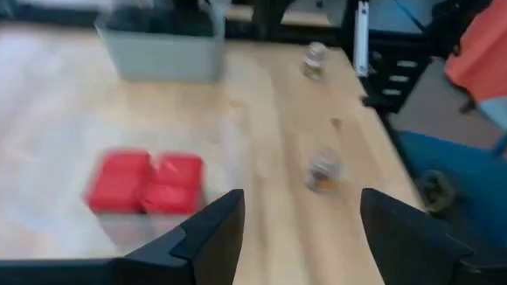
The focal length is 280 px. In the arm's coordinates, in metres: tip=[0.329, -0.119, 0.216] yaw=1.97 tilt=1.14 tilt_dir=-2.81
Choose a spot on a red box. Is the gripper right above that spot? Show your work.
Red box: at (180, 169)
Spot straight below the gripper: below the picture
Offset right in the picture ≈ -0.083 m
Offset up in the picture ≈ 0.121 m
Picture right, in the arm's axes = (cos(yaw), sin(yaw)) = (cos(1.97), sin(1.97)) = (-0.389, 0.921)
Picture up, in the arm's axes = (-sin(yaw), cos(yaw)) = (-0.921, -0.389)
Move = offset right × picture right + offset up × picture up = -0.083 × (-0.389, 0.921) + 0.121 × (-0.921, -0.389) = (-0.079, -0.124) m
Goal = tip + move = (0.329, -0.119) + (-0.079, -0.124) = (0.250, -0.243) m
Length of the move = √((-0.079)² + (-0.124)²) = 0.147 m
Lined up (within 0.02 m)? 0.147 ≥ 0.02, so no
